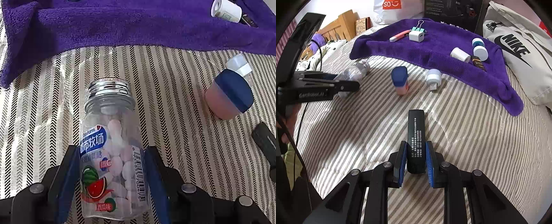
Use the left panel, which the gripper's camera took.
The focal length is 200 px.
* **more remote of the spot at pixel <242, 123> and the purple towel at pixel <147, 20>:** the spot at pixel <242, 123>
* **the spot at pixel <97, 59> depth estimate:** 6.1 inches
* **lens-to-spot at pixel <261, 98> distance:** 7.4 inches
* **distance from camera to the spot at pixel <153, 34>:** 6.1 inches
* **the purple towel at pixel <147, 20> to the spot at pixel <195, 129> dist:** 3.7 inches
